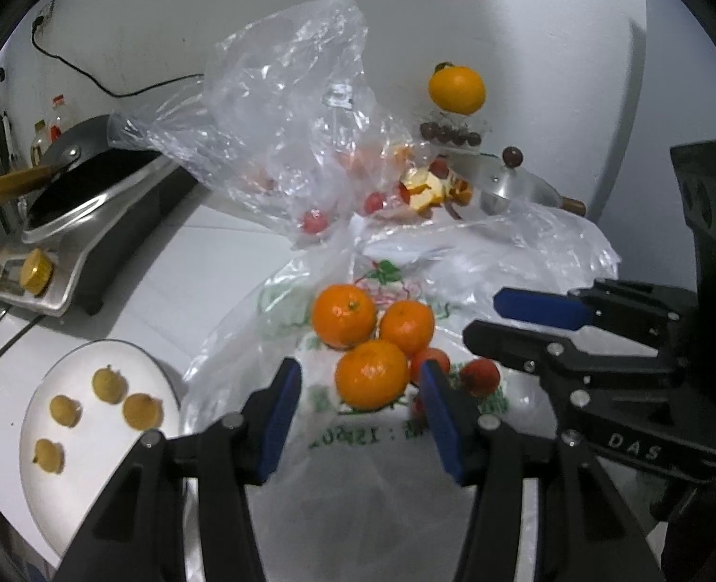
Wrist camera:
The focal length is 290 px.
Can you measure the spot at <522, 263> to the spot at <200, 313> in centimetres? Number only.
26.5

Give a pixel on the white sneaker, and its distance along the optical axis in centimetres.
No white sneaker in view.

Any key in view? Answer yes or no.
No.

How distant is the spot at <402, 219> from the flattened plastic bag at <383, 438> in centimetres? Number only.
16.4

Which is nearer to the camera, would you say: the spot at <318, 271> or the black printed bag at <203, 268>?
Not in frame.

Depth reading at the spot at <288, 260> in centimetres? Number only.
28.1

